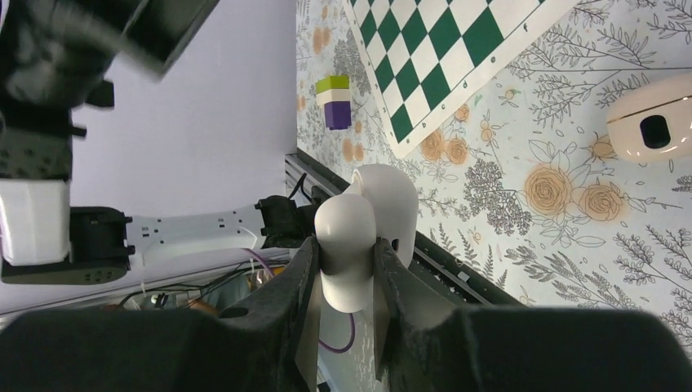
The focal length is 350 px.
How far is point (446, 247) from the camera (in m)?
0.404
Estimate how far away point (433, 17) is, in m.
0.369
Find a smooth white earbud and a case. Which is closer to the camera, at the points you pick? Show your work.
Smooth white earbud: pixel (363, 207), depth ≈ 13.1 cm
Case: pixel (652, 127), depth ≈ 19.7 cm
Comparison: 13.1 < 19.7
Closer: smooth white earbud
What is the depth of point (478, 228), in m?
0.358
